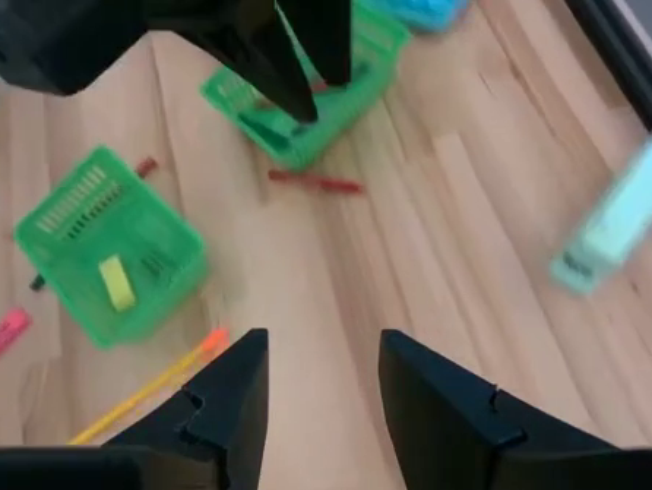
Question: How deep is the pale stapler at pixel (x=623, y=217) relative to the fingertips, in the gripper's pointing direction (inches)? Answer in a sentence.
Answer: Depth-wise, along the approach, the pale stapler at pixel (x=623, y=217) lies in front of the fingers by 8.2 inches.

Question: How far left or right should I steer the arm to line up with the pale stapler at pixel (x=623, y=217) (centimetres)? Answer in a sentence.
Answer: To be in line with the pale stapler at pixel (x=623, y=217), the fingertips should slide 21.5 centimetres right.

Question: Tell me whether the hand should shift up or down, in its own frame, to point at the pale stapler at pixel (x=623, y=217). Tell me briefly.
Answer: Go down.

